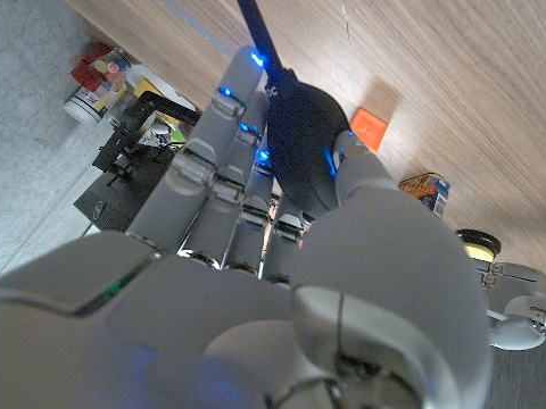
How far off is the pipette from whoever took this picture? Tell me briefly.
I can't see the pipette here.
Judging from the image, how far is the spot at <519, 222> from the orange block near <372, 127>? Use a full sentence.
Measured in 3D, the distance from the spot at <519, 222> to the orange block near <372, 127> is 313 mm.
